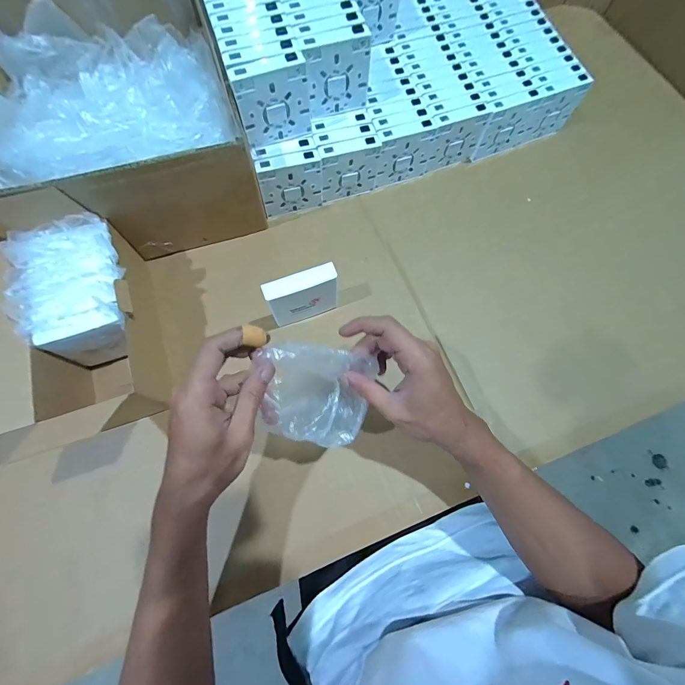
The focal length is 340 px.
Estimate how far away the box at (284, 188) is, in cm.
47.6
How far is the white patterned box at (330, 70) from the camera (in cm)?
42.7
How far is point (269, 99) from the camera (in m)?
0.396
